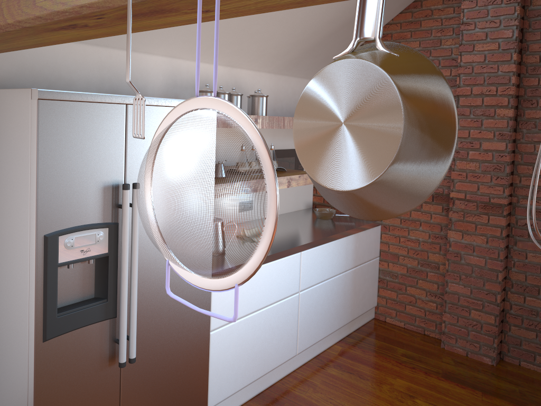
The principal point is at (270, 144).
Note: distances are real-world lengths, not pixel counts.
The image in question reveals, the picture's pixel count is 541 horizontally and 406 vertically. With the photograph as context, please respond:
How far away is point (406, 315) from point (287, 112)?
1.97 meters

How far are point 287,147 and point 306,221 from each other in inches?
26.5

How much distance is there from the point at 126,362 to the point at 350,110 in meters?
1.97

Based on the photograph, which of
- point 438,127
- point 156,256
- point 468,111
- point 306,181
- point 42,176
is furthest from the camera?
point 468,111

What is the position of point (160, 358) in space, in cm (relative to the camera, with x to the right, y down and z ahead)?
(-53, 102, 222)

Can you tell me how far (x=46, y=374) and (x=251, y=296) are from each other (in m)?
1.20

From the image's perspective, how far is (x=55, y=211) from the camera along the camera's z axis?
1782mm

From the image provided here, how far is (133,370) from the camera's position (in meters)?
2.10

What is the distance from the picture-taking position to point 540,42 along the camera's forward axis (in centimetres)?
322

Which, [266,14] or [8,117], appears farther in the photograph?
[266,14]

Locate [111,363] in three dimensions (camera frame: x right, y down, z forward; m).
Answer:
(-0.69, 0.95, 2.02)

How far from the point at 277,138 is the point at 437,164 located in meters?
3.52

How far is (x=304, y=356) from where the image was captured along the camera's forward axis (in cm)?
323

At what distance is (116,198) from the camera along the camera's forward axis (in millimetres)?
1983

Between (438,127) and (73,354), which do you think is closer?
(438,127)

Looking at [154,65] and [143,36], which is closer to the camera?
[143,36]

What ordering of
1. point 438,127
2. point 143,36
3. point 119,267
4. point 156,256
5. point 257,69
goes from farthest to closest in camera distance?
1. point 257,69
2. point 143,36
3. point 156,256
4. point 119,267
5. point 438,127

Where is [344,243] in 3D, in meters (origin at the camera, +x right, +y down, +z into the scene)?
(0.56, 0.75, 3.52)

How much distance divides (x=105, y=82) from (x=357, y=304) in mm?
2567

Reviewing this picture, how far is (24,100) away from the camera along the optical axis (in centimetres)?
177

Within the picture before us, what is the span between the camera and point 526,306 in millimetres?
3301

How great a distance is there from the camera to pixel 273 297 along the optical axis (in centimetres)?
289

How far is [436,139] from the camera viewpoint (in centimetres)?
43
